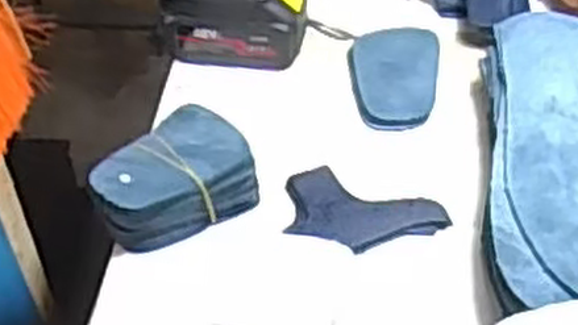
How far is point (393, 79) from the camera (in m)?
0.830
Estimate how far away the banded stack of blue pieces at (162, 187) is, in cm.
70.6
